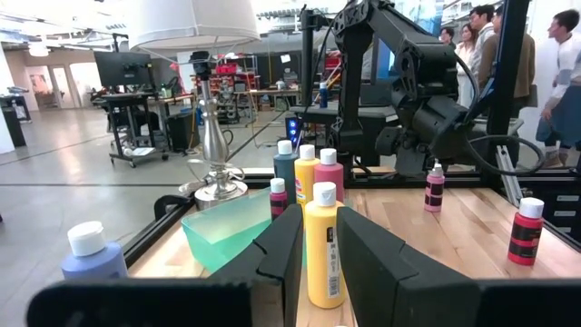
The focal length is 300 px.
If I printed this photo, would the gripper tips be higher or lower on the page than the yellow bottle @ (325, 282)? higher
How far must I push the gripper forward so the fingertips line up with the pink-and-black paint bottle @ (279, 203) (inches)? approx. 14.6 inches
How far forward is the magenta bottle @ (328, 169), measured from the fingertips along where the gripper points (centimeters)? approx. 35.8 centimeters
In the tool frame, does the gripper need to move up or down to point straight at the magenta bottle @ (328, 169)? down
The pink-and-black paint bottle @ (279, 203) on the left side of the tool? yes
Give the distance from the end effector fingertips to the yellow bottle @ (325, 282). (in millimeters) approx. 289 millimeters
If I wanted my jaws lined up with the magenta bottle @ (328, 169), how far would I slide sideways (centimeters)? right by 4.6 centimeters
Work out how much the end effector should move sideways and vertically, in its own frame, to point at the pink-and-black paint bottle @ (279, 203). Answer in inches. left by 1.4 inches; down by 7.2 inches
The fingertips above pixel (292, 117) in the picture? no
